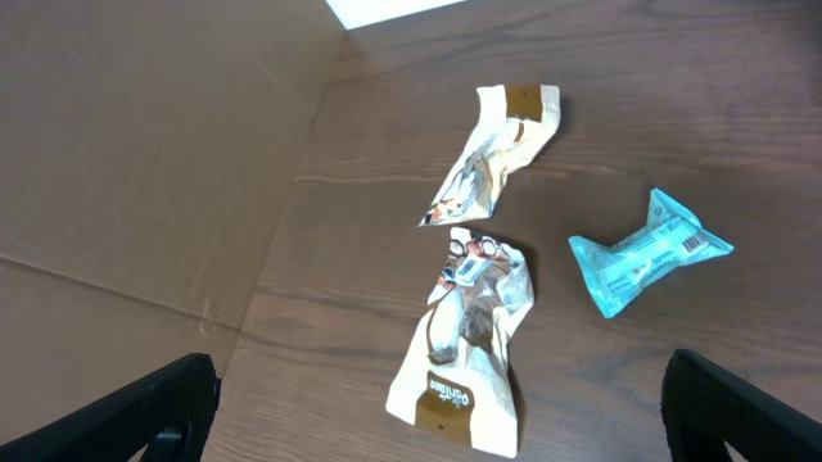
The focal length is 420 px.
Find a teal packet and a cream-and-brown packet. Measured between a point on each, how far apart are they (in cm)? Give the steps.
Teal packet: at (672, 244), depth: about 37.6 cm
Cream-and-brown packet: at (518, 123), depth: about 48.6 cm
Difference in the image plane: about 17.8 cm
Depth difference = 48.6 - 37.6 = 11.0 cm
Distance = sqrt(difference in the image plane^2 + depth difference^2) = sqrt(17.8^2 + 11.0^2) = 20.9 cm
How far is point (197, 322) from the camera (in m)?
0.57
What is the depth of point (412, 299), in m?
0.52
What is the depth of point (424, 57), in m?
0.69
